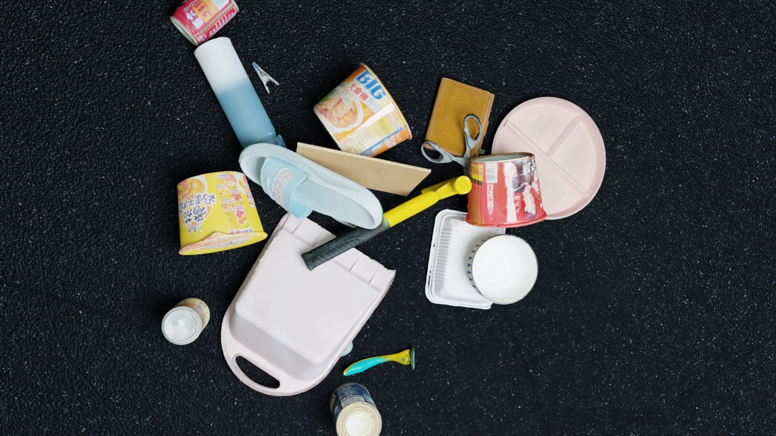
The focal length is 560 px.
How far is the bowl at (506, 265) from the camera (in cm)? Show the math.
Edge pixels: (467, 269), (538, 269)
True size ≈ 12.1 cm
Size in the image = 538 − 467 = 71 px
Distance = focal length × true size ÷ size in the image = 560 × 12.1 ÷ 71 = 95.4 cm
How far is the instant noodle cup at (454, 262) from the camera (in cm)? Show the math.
Edge pixels: (463, 211), (448, 305)
True size ≈ 17.2 cm
Size in the image = √((463 − 448)² + (305 − 211)²) = 95 px
Distance = focal length × true size ÷ size in the image = 560 × 17.2 ÷ 95 = 101.4 cm
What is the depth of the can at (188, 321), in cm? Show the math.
Edge pixels: (161, 321), (208, 321)
True size ≈ 7.4 cm
Size in the image = 208 − 161 = 47 px
Distance = focal length × true size ÷ size in the image = 560 × 7.4 ÷ 47 = 88.2 cm
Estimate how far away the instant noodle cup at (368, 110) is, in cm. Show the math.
Edge pixels: (359, 64), (411, 138)
True size ≈ 15.1 cm
Size in the image = √((411 − 359)² + (138 − 64)²) = 90 px
Distance = focal length × true size ÷ size in the image = 560 × 15.1 ÷ 90 = 94.0 cm
